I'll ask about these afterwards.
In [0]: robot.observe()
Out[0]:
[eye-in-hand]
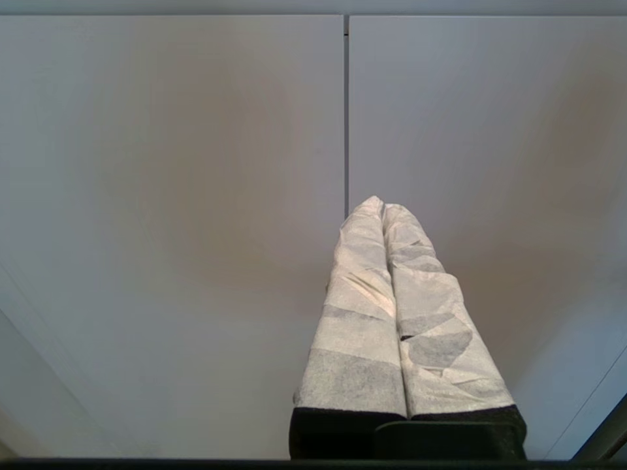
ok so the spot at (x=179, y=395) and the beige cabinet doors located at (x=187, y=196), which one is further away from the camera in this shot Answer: the spot at (x=179, y=395)
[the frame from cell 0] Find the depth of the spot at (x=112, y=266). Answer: 51.7 centimetres
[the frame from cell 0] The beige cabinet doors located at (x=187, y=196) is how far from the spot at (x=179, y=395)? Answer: 38.5 centimetres
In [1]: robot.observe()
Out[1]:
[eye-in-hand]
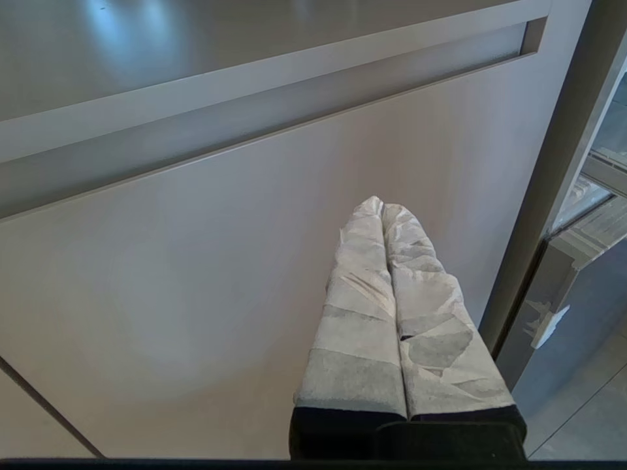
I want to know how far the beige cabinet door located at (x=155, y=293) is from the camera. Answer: 22.6 centimetres
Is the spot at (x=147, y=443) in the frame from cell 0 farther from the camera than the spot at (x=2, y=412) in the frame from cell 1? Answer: yes
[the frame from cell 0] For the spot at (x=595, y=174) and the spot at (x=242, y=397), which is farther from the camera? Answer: the spot at (x=242, y=397)
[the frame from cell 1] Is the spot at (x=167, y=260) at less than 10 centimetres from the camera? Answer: no
